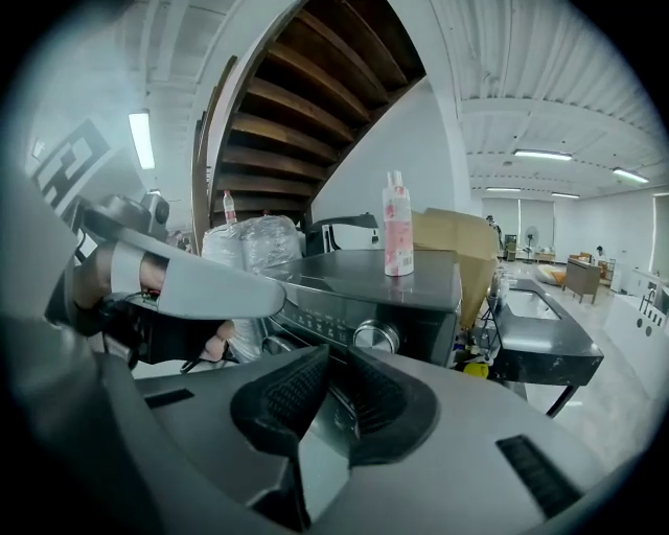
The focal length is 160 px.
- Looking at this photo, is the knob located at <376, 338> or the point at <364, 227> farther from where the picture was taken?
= point at <364, 227>
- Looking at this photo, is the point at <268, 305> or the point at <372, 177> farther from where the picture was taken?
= point at <372, 177>
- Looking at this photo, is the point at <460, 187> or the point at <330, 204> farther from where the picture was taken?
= point at <330, 204>
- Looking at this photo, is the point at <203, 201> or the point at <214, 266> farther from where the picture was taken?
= point at <203, 201>
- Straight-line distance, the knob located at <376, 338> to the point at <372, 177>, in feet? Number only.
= 6
